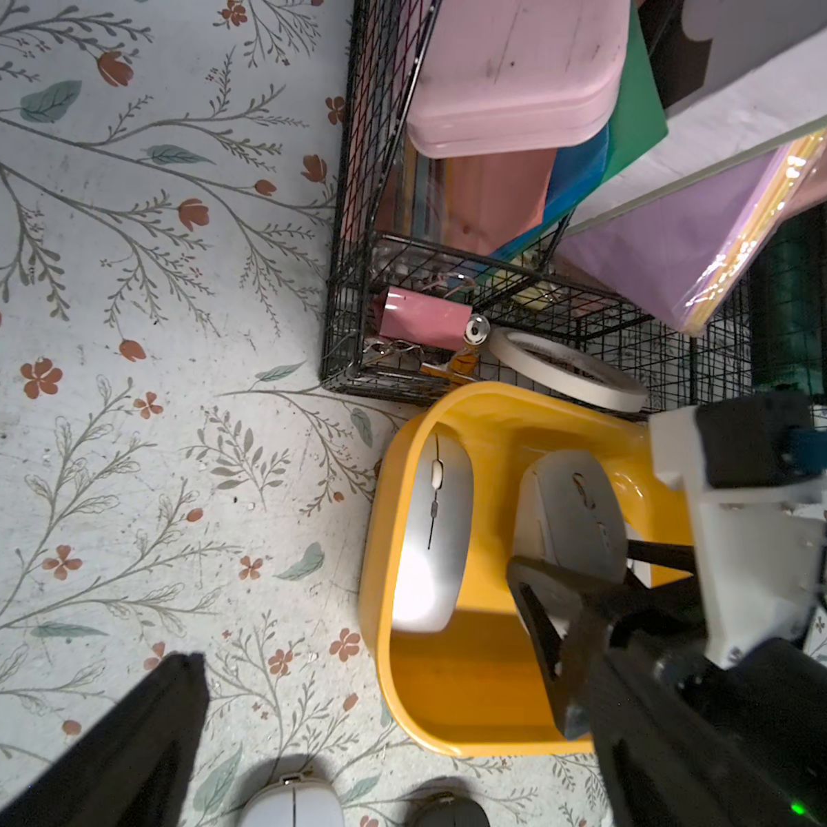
Input: Say the depth of the silver mouse at (434,553). (in m) No need to be exact.
Output: The depth of the silver mouse at (434,553) is 0.25 m.
Input: How far do the fingertips need to slide left or right to match up with the tape roll at (586,383) in m? No need to be exact.
Output: To line the gripper up with the tape roll at (586,383), it needs to move 0.10 m to the right.
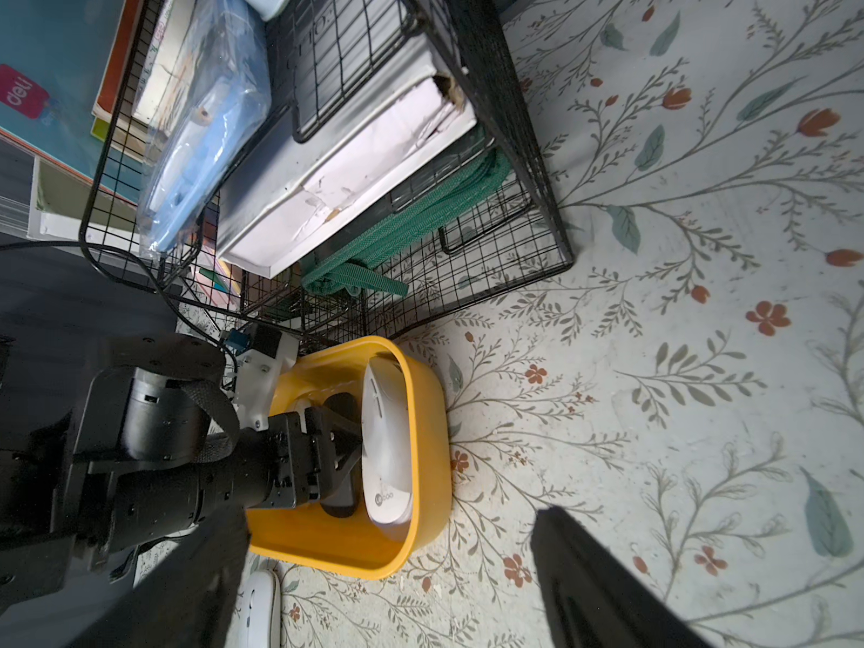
Input: Say the depth of the white mouse at (262,590). (in m) No need to be exact.
Output: The depth of the white mouse at (262,590) is 0.40 m.
Input: How far do the fingertips need to slide left or right to match up with the white mouse at (262,590) in m? No need to be exact.
Output: To line the gripper up with the white mouse at (262,590), it needs to move 0.15 m to the left.
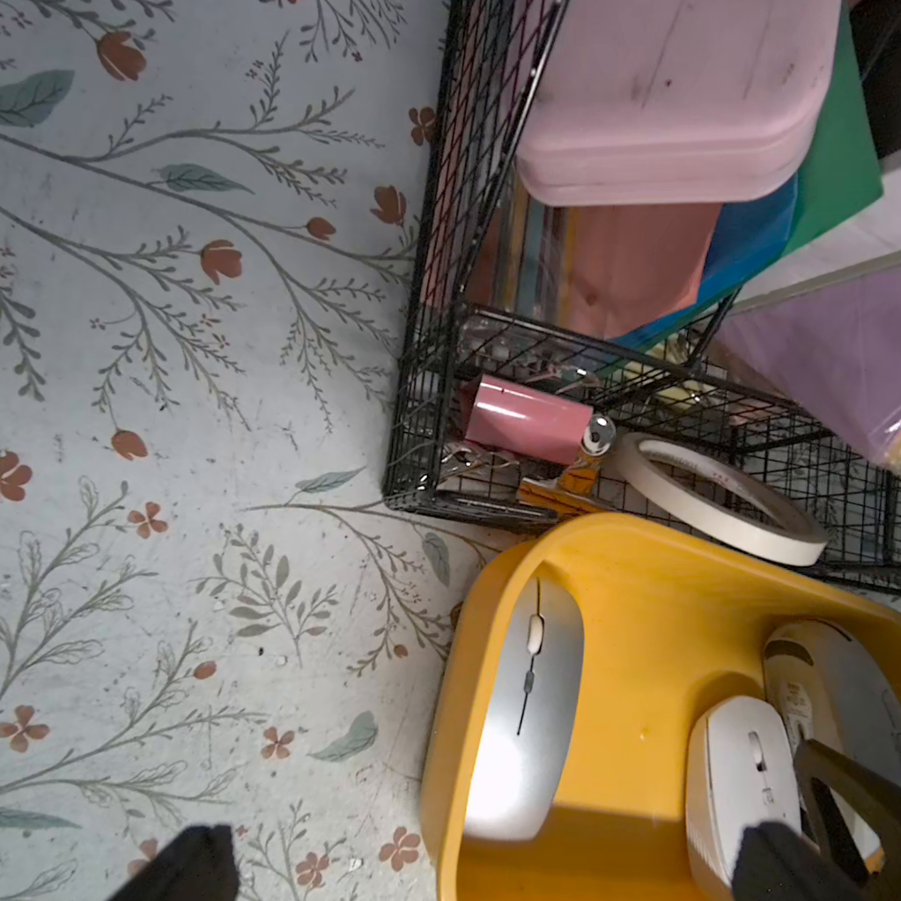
Input: Say the depth of the white mouse at (738,788). (in m) No need to be exact.
Output: The depth of the white mouse at (738,788) is 0.28 m.
Input: How far do the fingertips need to slide left or right to match up with the white mouse at (738,788) in m? No need to be exact.
Output: To line the gripper up with the white mouse at (738,788), it needs to move 0.13 m to the right.
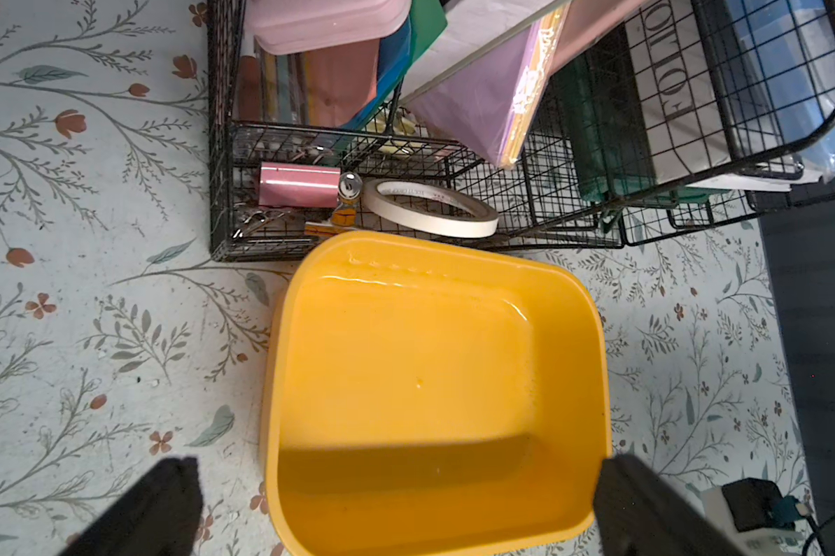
Input: Say the depth of the tape roll at (473,226). (in m) No need to be exact.
Output: The depth of the tape roll at (473,226) is 0.29 m.
Input: How far do the fingertips need to slide left or right to match up with the tape roll at (473,226) in m? No need to be exact.
Output: To line the gripper up with the tape roll at (473,226), it needs to move 0.05 m to the right.
